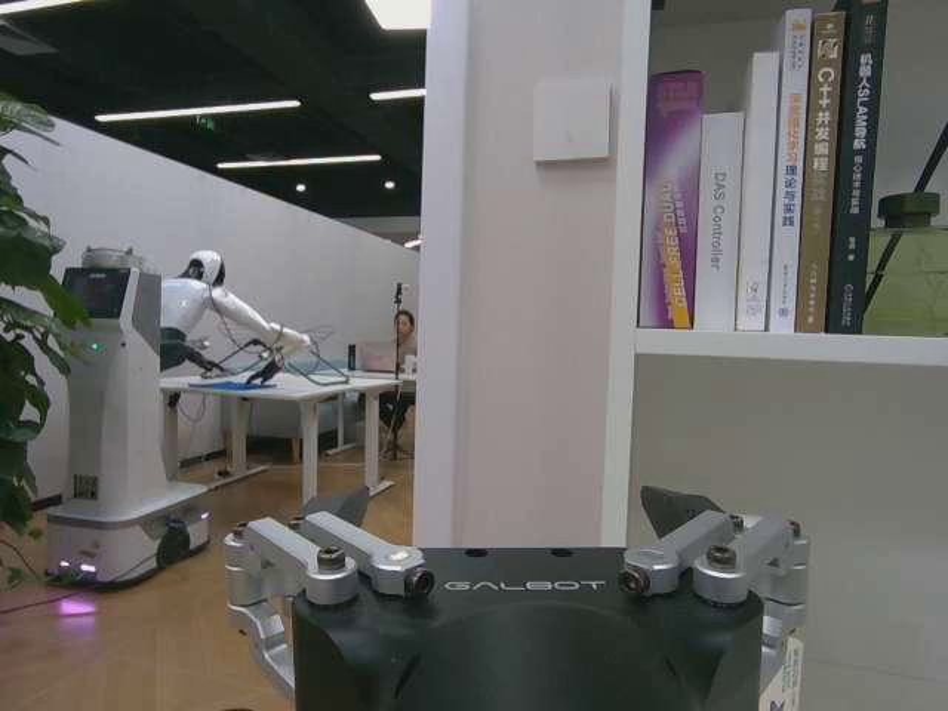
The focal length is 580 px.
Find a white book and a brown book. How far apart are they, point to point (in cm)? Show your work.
White book: at (722, 129), depth: about 45.1 cm
Brown book: at (831, 22), depth: about 42.1 cm
Gap in the image plane: about 9.5 cm
Depth gap = 45.1 - 42.1 = 3.0 cm
Total distance = sqrt(gap in the image plane^2 + depth gap^2) = sqrt(9.5^2 + 3.0^2) = 10.0 cm
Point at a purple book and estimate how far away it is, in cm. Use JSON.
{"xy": [676, 92], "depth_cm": 45.9}
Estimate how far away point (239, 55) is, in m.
5.797
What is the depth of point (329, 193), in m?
6.602
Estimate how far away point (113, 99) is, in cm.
651.0
